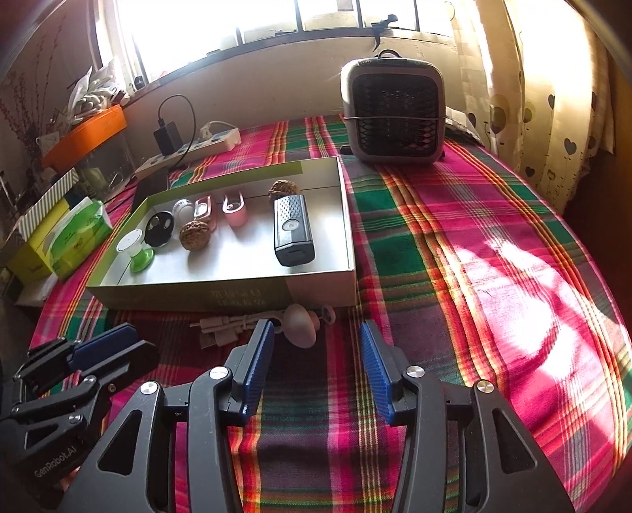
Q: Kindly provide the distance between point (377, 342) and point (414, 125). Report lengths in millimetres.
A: The distance of point (377, 342) from point (414, 125) is about 236 mm.
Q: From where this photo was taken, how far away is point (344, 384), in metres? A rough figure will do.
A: Point (344, 384) sits 0.12 m from the camera.
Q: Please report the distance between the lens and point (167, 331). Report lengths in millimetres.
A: In this image, the depth of point (167, 331) is roughly 155 mm.
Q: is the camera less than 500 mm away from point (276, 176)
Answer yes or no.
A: yes
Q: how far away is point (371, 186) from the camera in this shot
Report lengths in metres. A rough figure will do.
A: The depth of point (371, 186) is 0.24 m.
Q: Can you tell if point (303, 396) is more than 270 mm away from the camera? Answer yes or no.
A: no
